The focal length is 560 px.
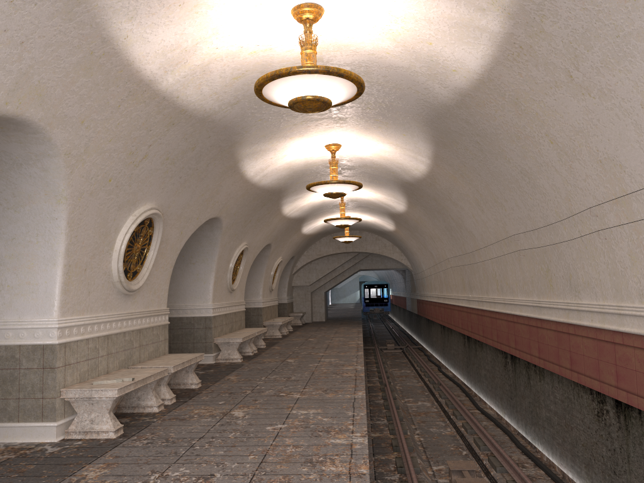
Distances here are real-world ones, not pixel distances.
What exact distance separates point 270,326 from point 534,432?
10.4 metres

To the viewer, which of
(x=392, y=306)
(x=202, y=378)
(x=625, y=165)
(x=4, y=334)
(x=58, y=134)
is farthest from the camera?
(x=392, y=306)

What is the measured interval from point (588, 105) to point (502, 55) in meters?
0.88

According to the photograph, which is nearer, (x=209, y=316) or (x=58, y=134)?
(x=58, y=134)

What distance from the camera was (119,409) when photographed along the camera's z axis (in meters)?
6.92

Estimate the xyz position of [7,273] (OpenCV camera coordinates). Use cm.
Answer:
(-326, 33, 578)

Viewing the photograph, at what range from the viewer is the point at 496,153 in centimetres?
694

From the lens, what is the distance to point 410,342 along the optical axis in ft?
83.7

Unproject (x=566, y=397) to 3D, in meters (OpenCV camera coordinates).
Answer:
(3.12, 1.98, 7.09)

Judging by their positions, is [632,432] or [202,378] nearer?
[632,432]

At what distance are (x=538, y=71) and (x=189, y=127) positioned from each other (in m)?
3.98

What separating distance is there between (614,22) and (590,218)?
2.40 metres

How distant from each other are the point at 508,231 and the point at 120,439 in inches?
236

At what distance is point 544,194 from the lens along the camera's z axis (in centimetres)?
643

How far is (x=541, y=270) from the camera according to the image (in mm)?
7442

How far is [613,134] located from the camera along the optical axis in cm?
450

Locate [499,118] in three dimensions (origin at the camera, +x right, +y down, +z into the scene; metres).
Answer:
(1.94, -1.34, 6.09)

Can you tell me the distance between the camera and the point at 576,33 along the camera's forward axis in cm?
401

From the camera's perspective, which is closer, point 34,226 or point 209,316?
point 34,226

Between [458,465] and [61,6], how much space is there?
21.4 ft

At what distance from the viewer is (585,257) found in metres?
5.96

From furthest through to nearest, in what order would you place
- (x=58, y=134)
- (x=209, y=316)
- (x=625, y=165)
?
(x=209, y=316)
(x=58, y=134)
(x=625, y=165)

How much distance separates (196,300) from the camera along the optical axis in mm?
11720
